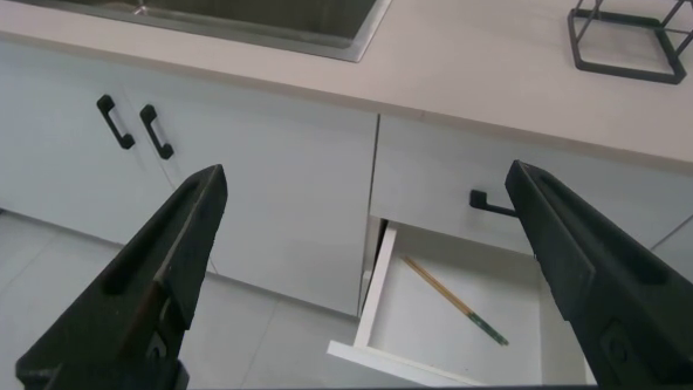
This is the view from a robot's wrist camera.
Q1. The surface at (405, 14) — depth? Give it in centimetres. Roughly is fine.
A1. 53 cm

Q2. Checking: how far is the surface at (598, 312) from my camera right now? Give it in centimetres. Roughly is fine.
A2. 9 cm

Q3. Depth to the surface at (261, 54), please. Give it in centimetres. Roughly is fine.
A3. 44 cm

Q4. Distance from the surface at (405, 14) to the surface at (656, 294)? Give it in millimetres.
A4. 531 mm

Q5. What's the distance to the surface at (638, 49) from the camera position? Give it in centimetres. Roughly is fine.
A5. 52 cm

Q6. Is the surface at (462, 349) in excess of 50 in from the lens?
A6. No

